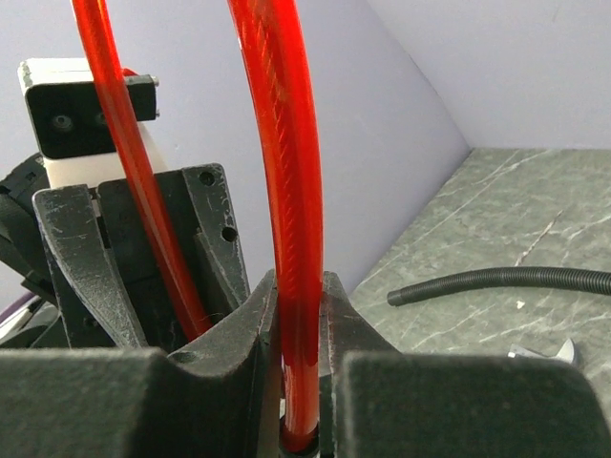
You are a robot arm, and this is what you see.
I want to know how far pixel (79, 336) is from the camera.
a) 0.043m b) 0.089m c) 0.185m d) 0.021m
c
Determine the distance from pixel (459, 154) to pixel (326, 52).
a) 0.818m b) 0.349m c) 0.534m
b
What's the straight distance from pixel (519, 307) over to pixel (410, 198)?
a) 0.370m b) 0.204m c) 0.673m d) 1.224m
a
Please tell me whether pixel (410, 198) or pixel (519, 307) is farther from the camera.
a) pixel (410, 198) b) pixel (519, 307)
a
